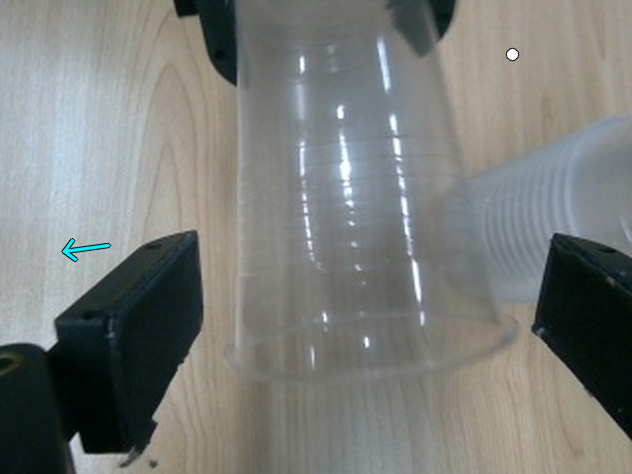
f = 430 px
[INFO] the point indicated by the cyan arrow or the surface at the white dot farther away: The surface at the white dot.
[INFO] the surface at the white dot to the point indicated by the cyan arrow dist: 0.272 metres.
